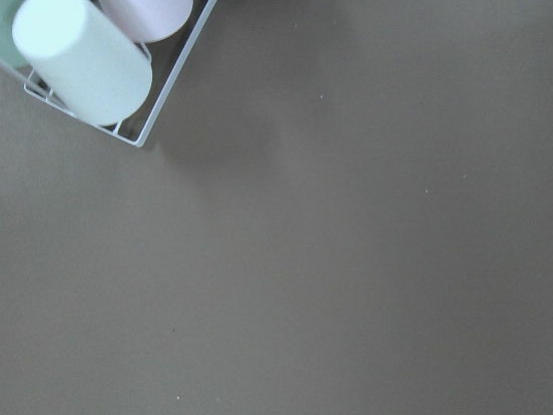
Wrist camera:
Q1. How far into the scene is the spot at column 168, row 125, counting from the camera? Use centimetres.
A1. 46.9 cm

Q2. How far is the spot at column 186, row 351 from me, looking through this camera? Use centimetres.
A2. 44.4 cm

Q3. Give me the range from the camera to the spot at column 190, row 211. Use centimetres.
A3. 45.8 cm

Q4. Give the 3D distance separating the spot at column 190, row 211 and the spot at column 168, row 125. Use centimetres.
A4. 8.9 cm

Q5. What is the depth value of the spot at column 292, row 122? Use centimetres.
A5. 46.1 cm

Q6. How far is the spot at column 41, row 401 from where the picture was taken? Use centimetres.
A6. 44.8 cm

